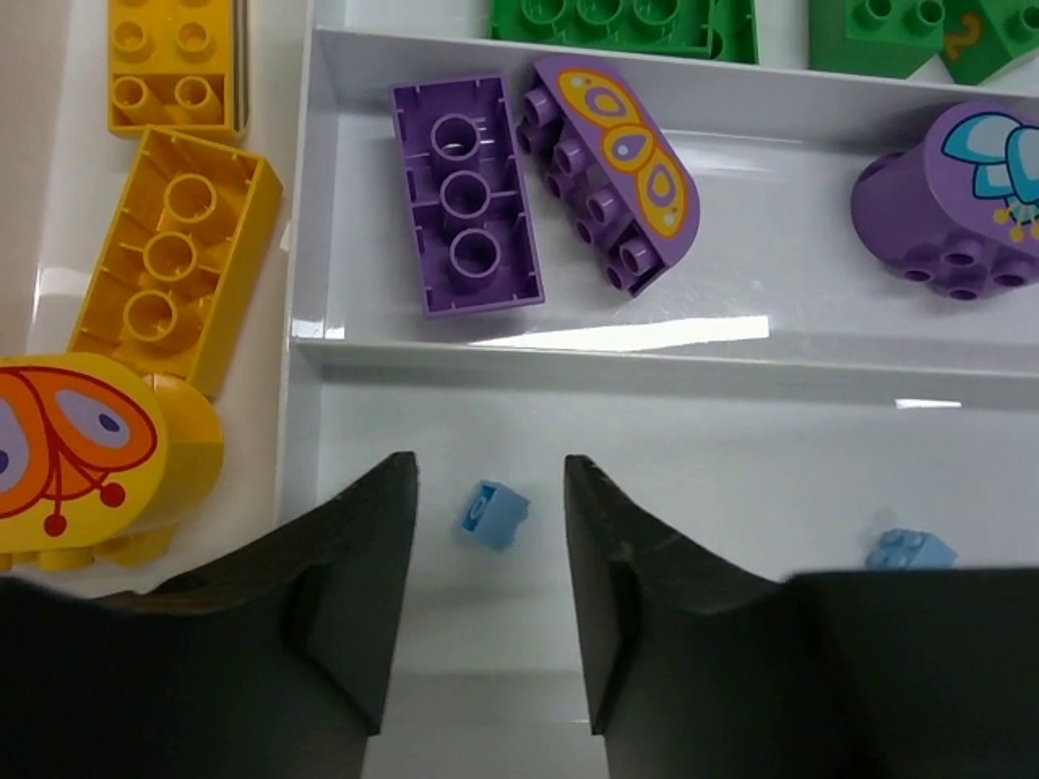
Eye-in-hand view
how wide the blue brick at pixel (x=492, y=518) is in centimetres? 1.4
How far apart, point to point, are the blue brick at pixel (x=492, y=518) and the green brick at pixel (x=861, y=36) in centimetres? 17.8
